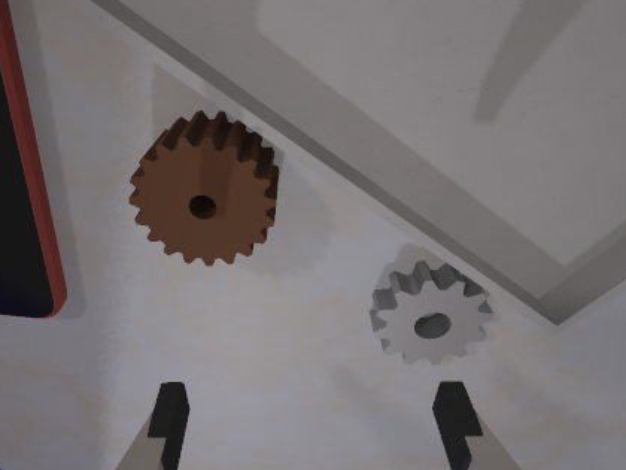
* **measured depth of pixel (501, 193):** 0.14 m
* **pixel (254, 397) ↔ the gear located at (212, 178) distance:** 0.12 m
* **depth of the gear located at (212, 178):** 0.11 m
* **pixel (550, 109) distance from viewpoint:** 0.13 m
